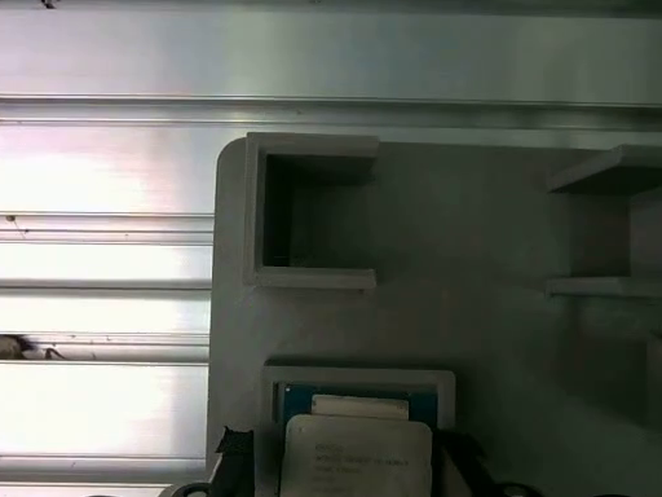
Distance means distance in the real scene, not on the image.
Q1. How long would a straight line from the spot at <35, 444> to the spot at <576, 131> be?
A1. ~21.0 centimeters

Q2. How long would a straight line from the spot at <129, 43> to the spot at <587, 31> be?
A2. ~15.6 centimeters

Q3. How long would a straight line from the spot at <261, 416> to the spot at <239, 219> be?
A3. ~6.1 centimeters

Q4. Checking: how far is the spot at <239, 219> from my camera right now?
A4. ~16.4 centimeters

